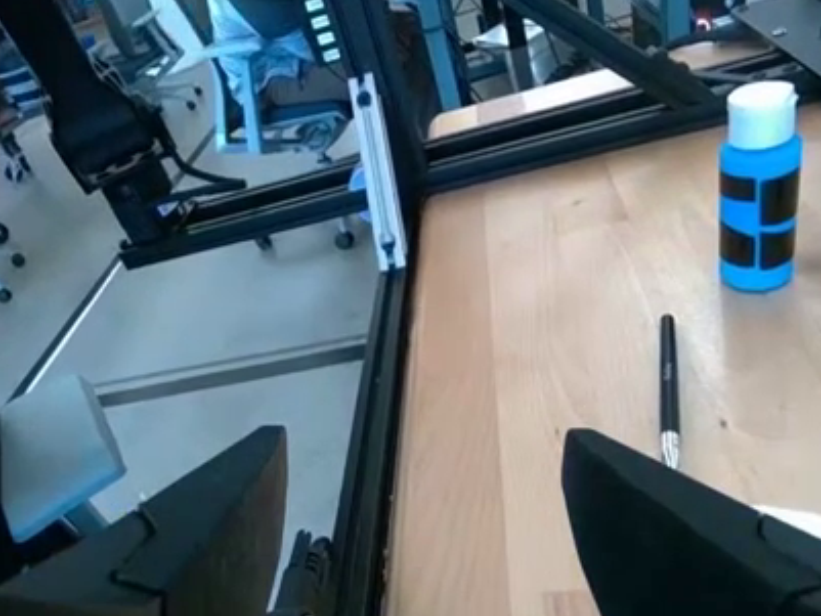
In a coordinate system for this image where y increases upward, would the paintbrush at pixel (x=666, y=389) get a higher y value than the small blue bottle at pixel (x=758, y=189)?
No.
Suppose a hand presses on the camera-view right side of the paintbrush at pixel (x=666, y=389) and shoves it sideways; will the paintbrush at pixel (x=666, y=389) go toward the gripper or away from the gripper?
Toward the gripper.
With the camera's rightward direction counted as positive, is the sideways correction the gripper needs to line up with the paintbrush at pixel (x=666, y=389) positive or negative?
Positive.
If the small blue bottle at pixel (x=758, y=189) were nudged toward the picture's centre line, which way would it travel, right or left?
Left.
